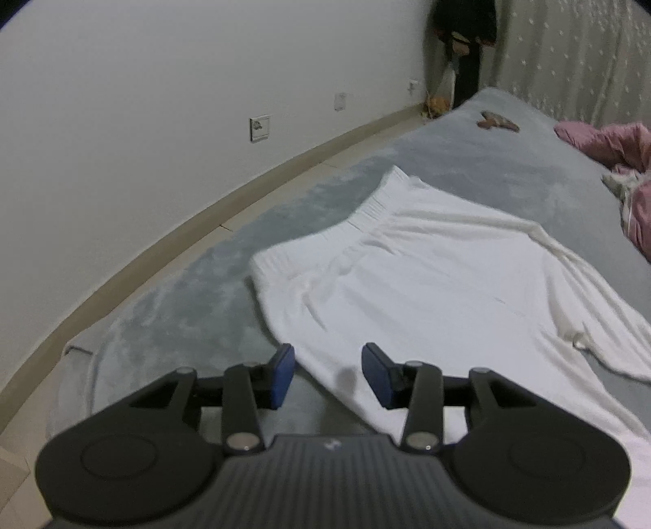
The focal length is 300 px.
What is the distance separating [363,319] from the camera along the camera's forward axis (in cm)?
21.4

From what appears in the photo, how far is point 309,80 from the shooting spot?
1035 mm

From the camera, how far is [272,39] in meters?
0.786

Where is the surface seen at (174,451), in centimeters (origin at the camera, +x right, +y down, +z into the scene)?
(-3.4, 3.7, 5.1)

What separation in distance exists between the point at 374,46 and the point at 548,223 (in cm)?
147.0

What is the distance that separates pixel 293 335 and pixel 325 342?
0.021 m

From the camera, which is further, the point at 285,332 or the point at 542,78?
the point at 542,78

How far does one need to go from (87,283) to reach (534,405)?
3.126ft

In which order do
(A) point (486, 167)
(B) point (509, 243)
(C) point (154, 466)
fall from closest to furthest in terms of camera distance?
1. (C) point (154, 466)
2. (B) point (509, 243)
3. (A) point (486, 167)

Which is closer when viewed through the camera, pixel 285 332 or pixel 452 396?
pixel 452 396

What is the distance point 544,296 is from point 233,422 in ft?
0.983

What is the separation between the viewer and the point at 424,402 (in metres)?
0.078

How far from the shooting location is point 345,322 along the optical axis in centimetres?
20.9

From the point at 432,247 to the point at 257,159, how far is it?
93.9 centimetres

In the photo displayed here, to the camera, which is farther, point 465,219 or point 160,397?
point 465,219

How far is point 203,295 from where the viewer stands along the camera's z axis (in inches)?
8.15

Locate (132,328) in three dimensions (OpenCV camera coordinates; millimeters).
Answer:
(-142, 36, 177)

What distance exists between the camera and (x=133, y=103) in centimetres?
54.9

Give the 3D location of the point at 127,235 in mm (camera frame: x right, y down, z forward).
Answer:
(-593, -123, 720)

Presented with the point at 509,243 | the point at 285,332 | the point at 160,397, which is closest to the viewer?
the point at 160,397

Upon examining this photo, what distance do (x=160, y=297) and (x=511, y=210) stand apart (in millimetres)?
410

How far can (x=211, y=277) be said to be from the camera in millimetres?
223

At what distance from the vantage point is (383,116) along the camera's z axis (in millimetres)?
1661
